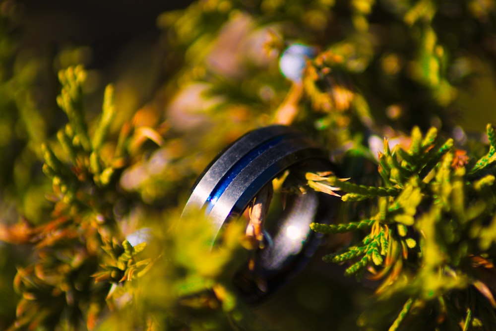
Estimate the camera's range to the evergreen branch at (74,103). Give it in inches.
3.1 in

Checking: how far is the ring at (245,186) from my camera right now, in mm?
64 mm

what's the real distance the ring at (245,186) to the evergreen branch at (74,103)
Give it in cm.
3.1 cm

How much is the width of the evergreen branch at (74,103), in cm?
0.3 cm

